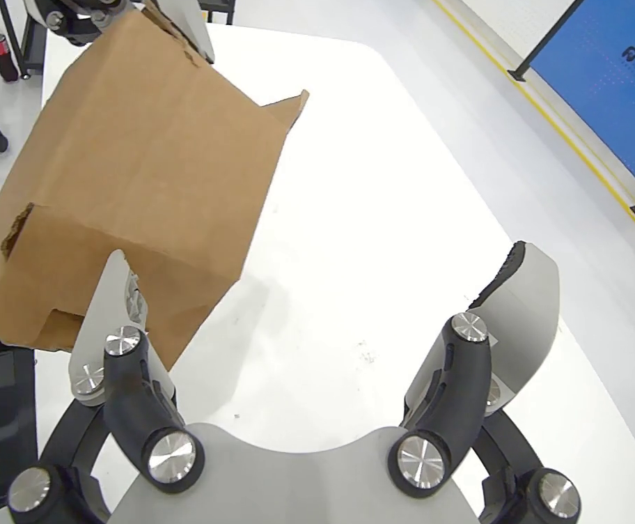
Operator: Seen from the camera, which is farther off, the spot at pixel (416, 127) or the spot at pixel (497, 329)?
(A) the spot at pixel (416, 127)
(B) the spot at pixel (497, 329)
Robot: A
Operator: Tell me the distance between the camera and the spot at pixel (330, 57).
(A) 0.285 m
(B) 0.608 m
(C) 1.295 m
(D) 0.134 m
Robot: B
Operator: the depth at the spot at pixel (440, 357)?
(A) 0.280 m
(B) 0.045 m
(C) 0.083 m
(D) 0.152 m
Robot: C
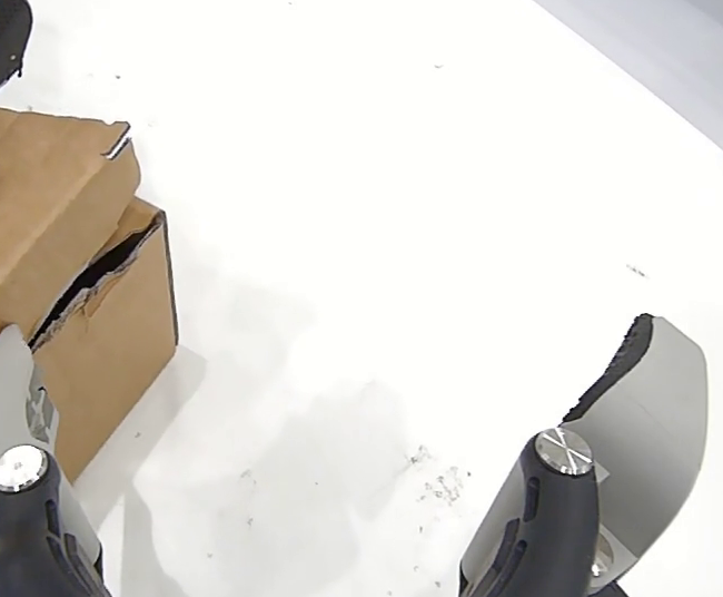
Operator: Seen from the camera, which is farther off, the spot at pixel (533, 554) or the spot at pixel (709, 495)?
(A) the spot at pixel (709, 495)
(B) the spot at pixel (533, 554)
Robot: A
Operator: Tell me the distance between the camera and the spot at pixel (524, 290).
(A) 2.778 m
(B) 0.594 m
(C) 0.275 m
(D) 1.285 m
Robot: C
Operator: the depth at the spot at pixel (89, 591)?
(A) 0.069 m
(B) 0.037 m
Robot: A
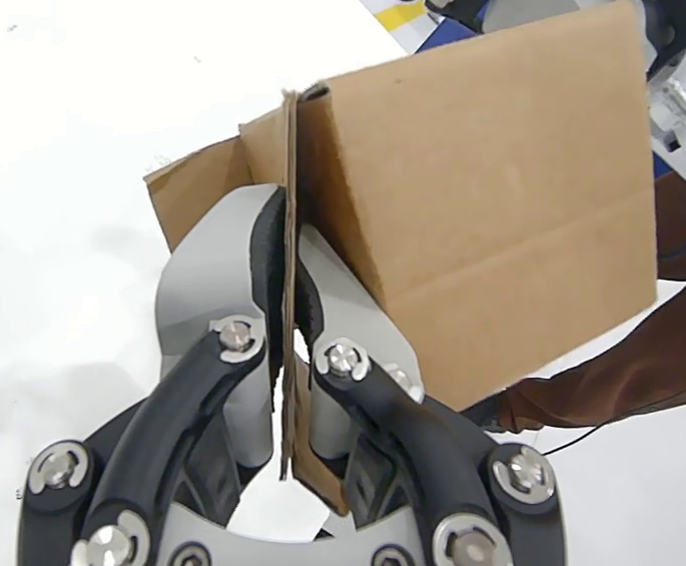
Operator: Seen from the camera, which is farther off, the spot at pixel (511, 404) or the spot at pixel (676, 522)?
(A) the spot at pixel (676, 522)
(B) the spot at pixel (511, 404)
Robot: A
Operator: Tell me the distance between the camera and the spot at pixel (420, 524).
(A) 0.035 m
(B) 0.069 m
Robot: B
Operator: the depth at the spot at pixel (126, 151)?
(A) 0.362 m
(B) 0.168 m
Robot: A
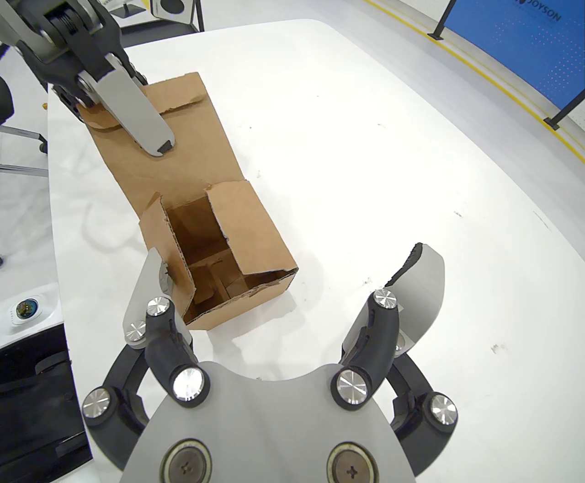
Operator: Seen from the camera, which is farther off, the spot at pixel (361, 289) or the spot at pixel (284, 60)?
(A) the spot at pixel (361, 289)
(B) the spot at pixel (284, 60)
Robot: B
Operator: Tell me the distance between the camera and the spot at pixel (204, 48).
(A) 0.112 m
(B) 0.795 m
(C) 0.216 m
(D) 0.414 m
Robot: D
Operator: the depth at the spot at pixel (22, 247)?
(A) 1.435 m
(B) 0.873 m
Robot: B
